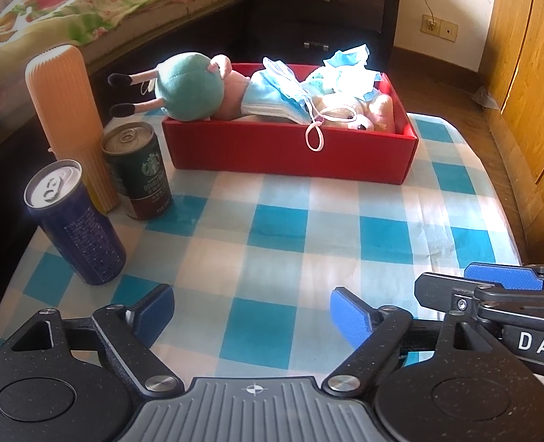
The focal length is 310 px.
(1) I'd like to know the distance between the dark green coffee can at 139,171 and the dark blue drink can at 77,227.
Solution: About 84 mm, straight-line.
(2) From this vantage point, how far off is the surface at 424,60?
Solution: The surface at 424,60 sits about 1155 mm away.
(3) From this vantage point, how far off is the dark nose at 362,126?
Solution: Maybe 308 mm.
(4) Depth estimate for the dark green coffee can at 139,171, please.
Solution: Around 260 mm.
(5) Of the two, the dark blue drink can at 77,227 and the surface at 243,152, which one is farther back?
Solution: The surface at 243,152 is farther.
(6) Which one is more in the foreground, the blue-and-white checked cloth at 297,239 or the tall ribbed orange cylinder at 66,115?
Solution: The tall ribbed orange cylinder is closer to the camera.
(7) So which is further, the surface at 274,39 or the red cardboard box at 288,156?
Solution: It would be the surface at 274,39.
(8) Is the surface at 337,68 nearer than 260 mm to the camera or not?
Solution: no
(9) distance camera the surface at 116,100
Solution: About 566 mm from the camera.
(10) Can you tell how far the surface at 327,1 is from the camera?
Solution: I'd estimate 824 mm.
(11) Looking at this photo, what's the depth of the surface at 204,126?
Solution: Maybe 315 mm.
